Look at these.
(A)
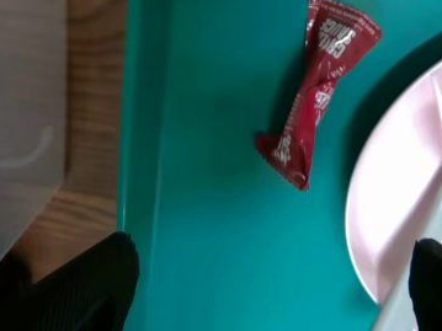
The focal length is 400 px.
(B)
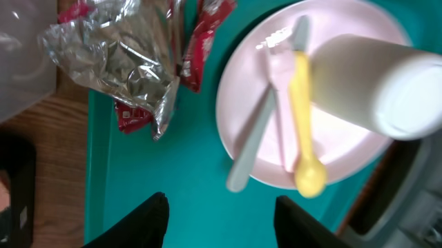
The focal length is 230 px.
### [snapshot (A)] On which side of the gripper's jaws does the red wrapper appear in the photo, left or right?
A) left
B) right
B)

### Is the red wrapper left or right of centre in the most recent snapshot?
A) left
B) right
A)

